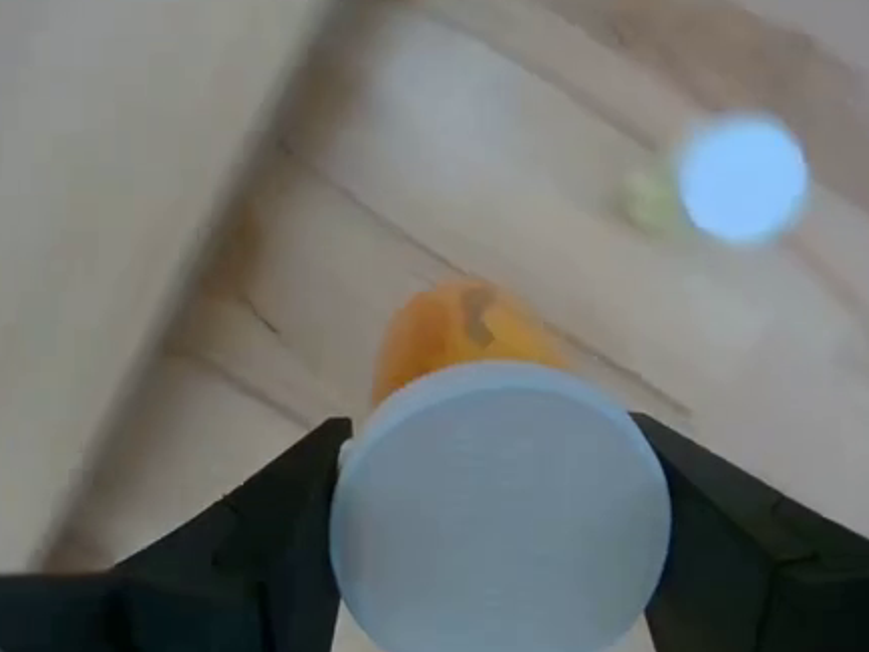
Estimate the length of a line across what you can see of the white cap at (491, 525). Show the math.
Physical span ≈ 4.2 cm
Endpoints: (330, 525), (668, 525)
Span in pixels = 668 − 330 = 338 px
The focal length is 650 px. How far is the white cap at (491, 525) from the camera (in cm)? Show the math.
Distance from the camera = focal length × physical span ÷ span in pixels = 650 × 4.2 ÷ 338 = 8.1 cm
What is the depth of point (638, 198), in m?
0.195
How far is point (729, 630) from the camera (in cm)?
6.9
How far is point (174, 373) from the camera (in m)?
0.213
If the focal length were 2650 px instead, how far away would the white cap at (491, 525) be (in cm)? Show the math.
Distance from the camera = focal length × physical span ÷ span in pixels = 2650 × 4.2 ÷ 338 = 32.9 cm
